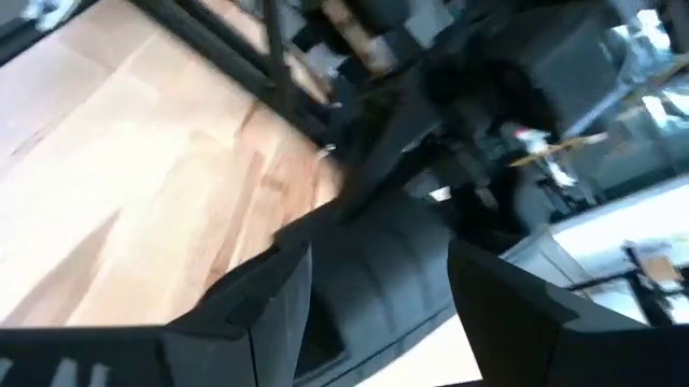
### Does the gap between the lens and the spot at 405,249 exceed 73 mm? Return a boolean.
True

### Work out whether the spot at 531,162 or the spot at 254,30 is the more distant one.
The spot at 254,30

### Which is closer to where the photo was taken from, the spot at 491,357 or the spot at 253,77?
The spot at 491,357

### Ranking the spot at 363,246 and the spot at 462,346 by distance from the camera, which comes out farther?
The spot at 462,346

